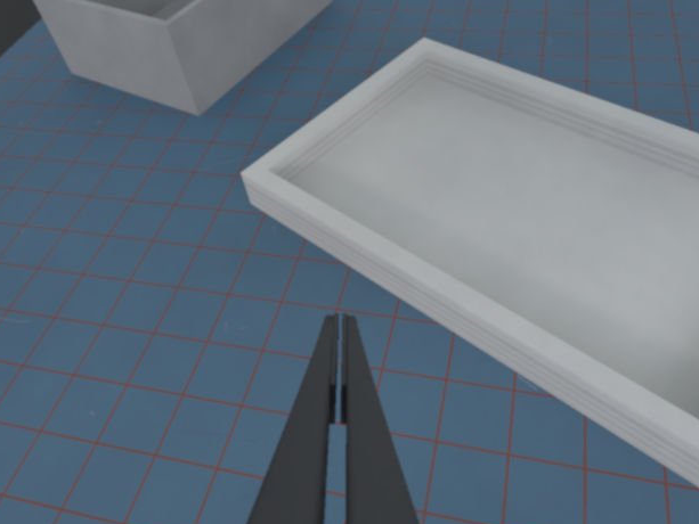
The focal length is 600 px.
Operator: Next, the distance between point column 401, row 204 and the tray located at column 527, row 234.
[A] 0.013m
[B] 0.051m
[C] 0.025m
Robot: B
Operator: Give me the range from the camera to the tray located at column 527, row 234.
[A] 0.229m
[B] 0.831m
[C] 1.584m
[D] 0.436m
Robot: A
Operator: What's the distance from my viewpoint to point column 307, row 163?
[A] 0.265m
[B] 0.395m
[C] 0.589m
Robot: A
